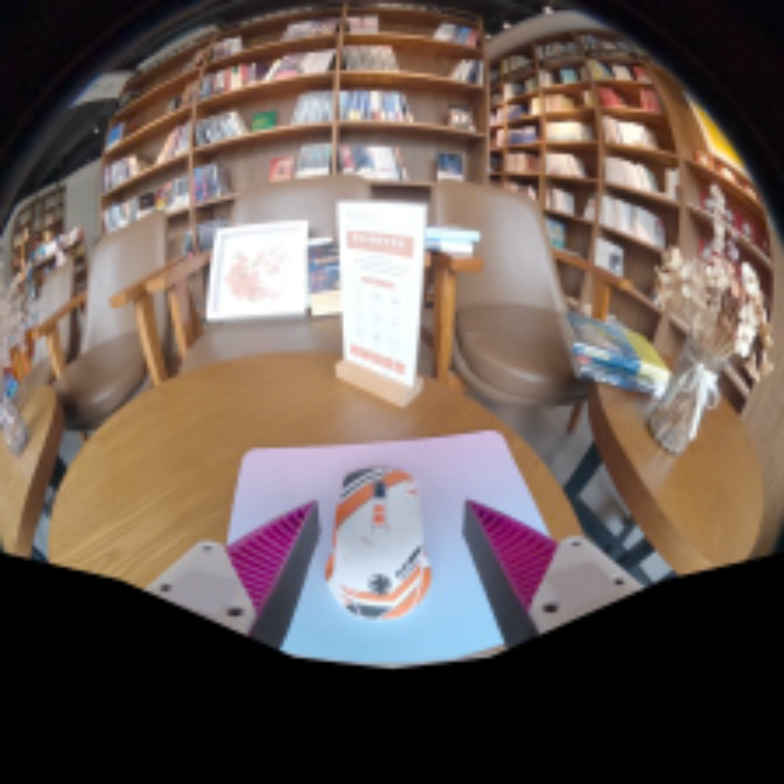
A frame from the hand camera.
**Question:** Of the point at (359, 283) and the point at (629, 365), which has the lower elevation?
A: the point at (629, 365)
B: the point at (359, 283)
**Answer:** A

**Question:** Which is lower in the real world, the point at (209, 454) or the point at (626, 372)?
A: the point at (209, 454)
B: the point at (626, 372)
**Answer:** A

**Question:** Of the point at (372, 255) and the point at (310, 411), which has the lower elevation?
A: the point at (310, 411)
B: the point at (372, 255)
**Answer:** A

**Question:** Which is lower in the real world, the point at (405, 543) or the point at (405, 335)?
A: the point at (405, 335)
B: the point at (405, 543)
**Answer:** B

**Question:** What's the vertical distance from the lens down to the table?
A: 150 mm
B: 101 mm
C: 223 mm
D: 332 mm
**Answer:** C

